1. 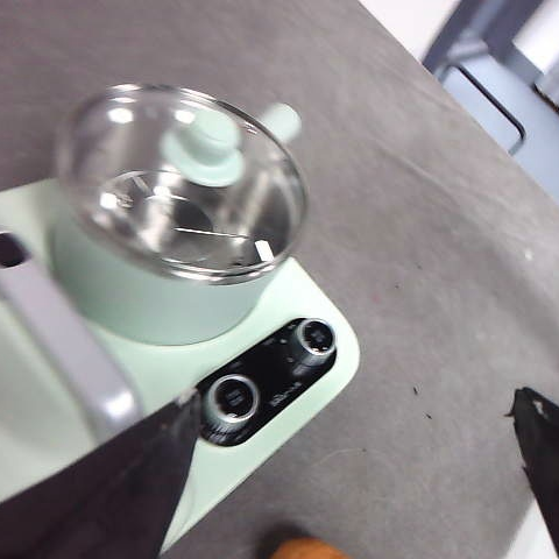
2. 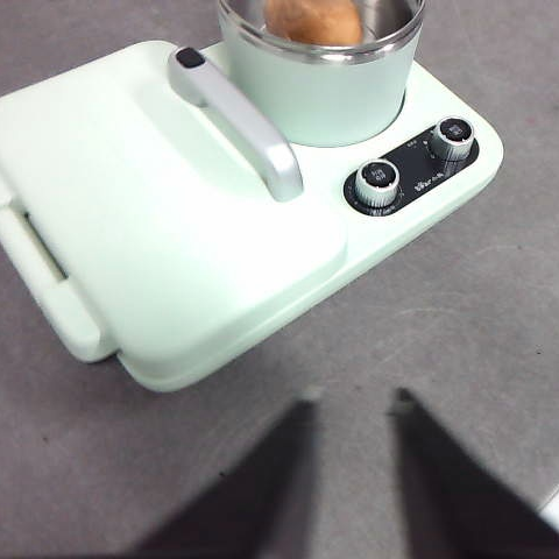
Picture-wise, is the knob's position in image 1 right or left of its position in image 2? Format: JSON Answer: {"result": "left"}
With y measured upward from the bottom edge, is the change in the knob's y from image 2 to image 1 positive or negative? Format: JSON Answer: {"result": "negative"}
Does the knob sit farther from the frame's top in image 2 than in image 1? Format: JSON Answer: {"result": "no"}
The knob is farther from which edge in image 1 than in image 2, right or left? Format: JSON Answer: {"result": "right"}
